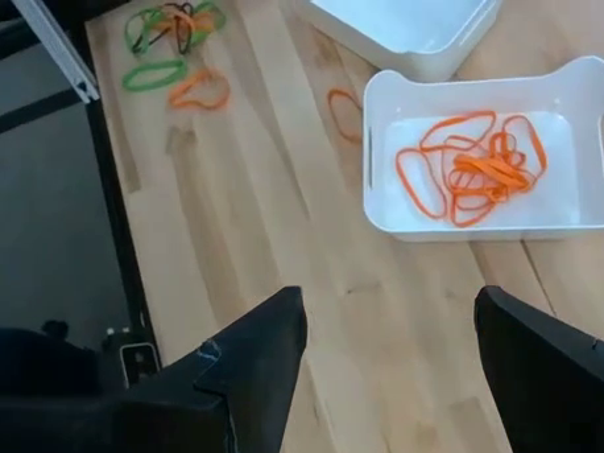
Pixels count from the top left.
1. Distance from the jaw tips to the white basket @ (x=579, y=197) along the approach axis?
about 279 mm
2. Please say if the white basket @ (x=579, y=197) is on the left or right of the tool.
right
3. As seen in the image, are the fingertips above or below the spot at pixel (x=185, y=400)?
above
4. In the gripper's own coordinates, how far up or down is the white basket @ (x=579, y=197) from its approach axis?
48 mm down
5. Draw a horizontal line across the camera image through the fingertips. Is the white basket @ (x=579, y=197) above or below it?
above
